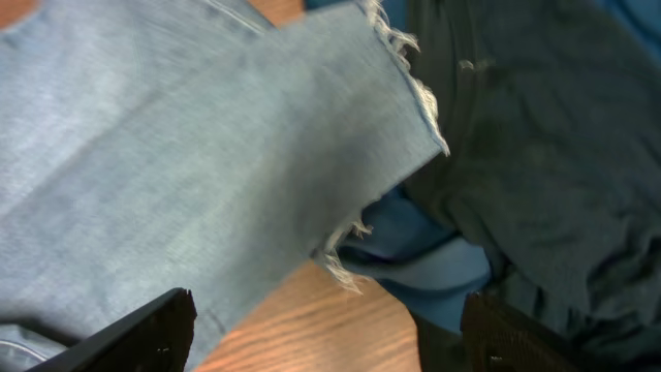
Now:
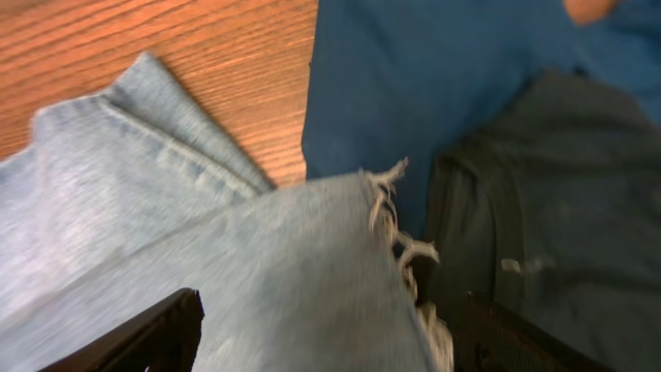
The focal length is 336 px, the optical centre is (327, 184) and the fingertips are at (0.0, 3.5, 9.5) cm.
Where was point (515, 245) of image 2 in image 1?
[469, 50]
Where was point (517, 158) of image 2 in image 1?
out of view
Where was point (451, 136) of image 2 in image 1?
out of view
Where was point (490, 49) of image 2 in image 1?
out of view
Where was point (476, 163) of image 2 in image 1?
out of view
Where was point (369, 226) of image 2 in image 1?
[367, 29]
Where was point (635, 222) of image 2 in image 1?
[548, 25]
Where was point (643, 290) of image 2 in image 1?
[552, 72]
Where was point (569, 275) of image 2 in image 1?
[505, 69]
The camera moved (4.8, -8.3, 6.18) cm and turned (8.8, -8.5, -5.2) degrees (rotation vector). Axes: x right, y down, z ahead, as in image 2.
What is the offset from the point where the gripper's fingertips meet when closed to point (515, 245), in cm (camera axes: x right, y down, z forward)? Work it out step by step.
Match in image 1: (469, 50)
Lens distortion: small
Corrected for the turn = (469, 50) rotated by (-8.8, 8.5, 5.2) degrees = (534, 115)
Shift in y = 115 - 245 = -130 px
Pixels from centre = 115 - 184 = -69 px
Depth = (focal length * move down - pixels from centre * move ahead) / shift = (336 * (-8.3) - (-69) * 6.18) / (-130) = (-2788.8 - (-426.42)) / (-130) = -2362.38 / (-130) = 18.2 cm
Right of the camera = (x - centre x) * depth / focal length = (515 - 327) * 18.2 / 336 = 10.2 cm
Down from the camera = (y - centre y) * depth / focal length = (245 - 184) * 18.2 / 336 = 3.3 cm
Offset = (right, down, depth) - fingertips = (10.2, 3.3, 18.2) - (0.0, 3.5, 9.5) = (10.2, -0.2, 8.7) cm
Between the fingers? no
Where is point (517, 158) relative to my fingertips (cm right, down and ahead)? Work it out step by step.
Match in image 1: out of view, so can't triangulate
Estimated depth ≈ 16.6 cm
Right of the camera = (x - centre x) * depth / focal length = (517 - 327) * 16.6 / 336 = 9.4 cm
Down from the camera = (y - centre y) * depth / focal length = (158 - 184) * 16.6 / 336 = -1.3 cm
Offset = (right, down, depth) - fingertips = (9.4, -1.3, 16.6) - (0.0, 3.5, 9.5) = (9.4, -4.8, 7.1) cm
Between the fingers? no
